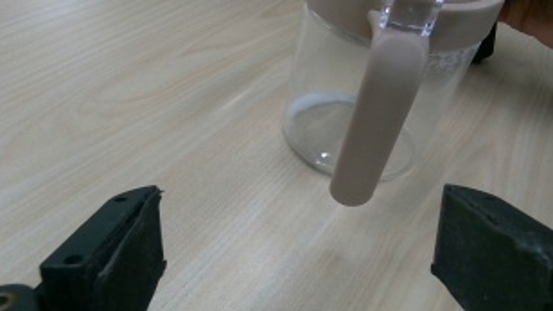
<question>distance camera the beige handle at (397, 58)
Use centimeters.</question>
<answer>~12.1 cm</answer>
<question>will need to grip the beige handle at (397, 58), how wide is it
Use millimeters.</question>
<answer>~17 mm</answer>
